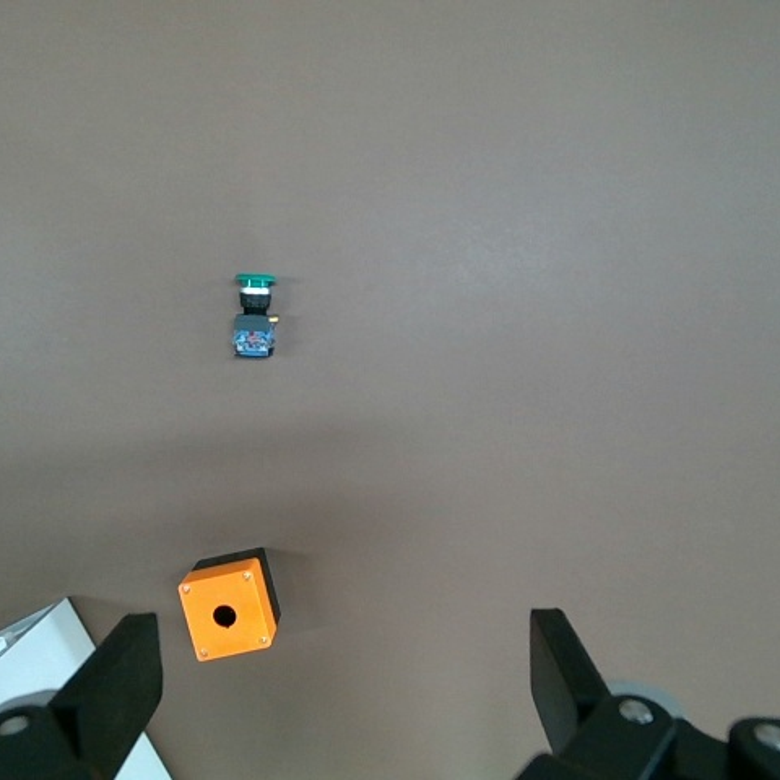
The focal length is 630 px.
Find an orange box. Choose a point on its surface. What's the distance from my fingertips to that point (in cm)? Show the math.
Where the fingertips would meet: pixel (345, 621), depth ≈ 16.4 cm
Orange box: pixel (229, 602), depth ≈ 59.4 cm
Forward = object depth − fingertip depth = 59.4 − 16.4 = 43.0 cm
Right of the fingertips ≈ -13.8 cm
Down from the fingertips ≈ 13.9 cm
Straight-line distance = √(forward² + right² + down²) = √(43.0² + (-13.8)² + 13.9²) = 47.3 cm
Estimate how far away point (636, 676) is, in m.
0.665
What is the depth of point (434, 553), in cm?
65.1
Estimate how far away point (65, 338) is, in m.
0.628
